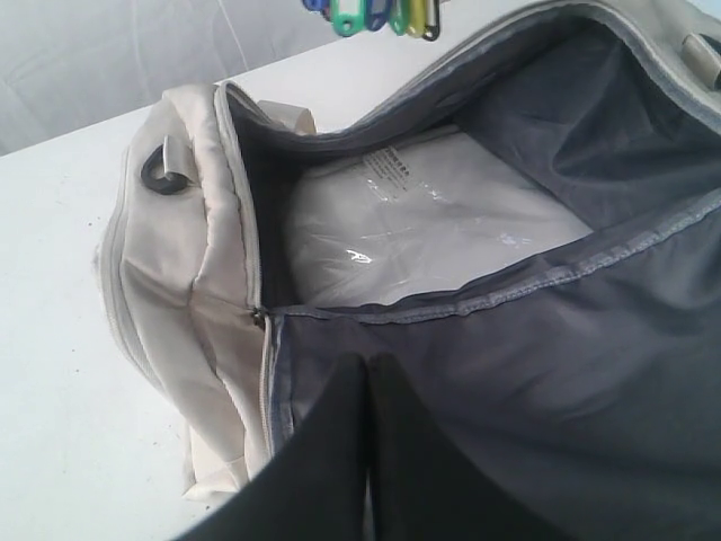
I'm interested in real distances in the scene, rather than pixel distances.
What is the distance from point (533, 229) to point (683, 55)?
0.511ft

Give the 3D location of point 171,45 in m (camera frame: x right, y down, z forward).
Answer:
(-0.278, -0.294, 0.828)

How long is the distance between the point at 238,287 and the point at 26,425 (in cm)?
27.4

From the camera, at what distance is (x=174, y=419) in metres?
0.445

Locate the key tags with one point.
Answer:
[372,14]

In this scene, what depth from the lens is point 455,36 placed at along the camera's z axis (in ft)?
2.617

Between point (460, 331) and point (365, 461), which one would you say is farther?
point (460, 331)

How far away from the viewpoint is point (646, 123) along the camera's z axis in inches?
15.77

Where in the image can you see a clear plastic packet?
[416, 214]

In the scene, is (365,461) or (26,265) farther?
(26,265)

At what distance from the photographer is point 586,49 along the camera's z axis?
430 millimetres

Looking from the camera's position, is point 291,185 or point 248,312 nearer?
point 248,312

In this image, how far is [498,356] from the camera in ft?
1.156

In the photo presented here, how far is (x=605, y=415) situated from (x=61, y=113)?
0.831 metres

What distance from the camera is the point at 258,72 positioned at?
82.6cm

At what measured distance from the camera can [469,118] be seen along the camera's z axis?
1.584 ft

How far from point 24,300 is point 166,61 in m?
0.431

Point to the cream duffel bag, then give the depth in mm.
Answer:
(170, 282), 320 mm

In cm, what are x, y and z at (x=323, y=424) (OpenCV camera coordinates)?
(-0.5, 2.8, 8.6)

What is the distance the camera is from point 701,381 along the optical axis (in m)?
0.318
